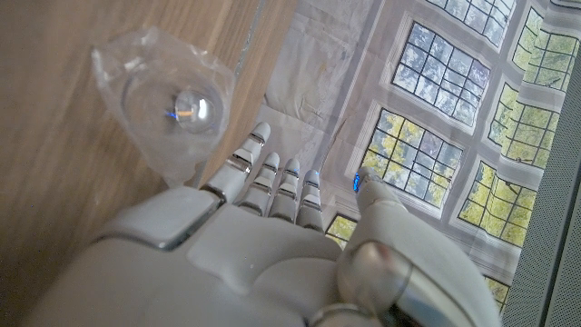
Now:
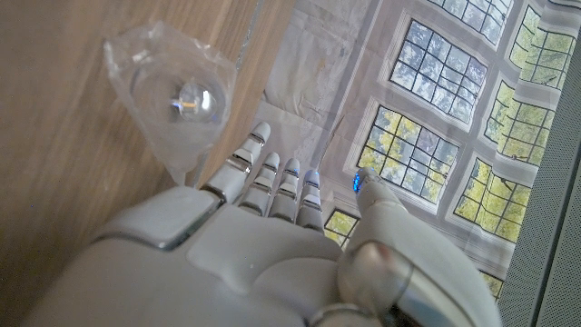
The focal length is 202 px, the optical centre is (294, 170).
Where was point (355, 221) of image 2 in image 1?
[356, 224]
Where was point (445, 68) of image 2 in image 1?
[448, 71]
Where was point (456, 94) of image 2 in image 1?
[459, 97]
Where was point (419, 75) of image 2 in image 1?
[422, 78]
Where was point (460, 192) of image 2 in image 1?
[465, 195]
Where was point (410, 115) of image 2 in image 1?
[413, 118]
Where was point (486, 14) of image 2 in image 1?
[488, 16]
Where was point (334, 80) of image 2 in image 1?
[335, 83]
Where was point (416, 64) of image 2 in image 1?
[418, 67]
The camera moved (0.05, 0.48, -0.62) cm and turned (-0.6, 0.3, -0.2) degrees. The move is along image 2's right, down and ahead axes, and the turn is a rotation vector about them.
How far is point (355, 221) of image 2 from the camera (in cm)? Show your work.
Same point in image 1: (356, 224)
Lens distortion: small
Corrected for the turn = (356, 224) rotated by (0.6, -0.3, 0.2) degrees = (354, 222)
Parallax in x = 354 − 355 = -1 px, too small to triangulate
Depth ≈ 52.9 cm
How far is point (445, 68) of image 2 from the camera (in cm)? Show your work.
Same point in image 1: (448, 71)
Lens distortion: small, but non-square pixels can throw off triangulation
Depth ≈ 55.7 cm
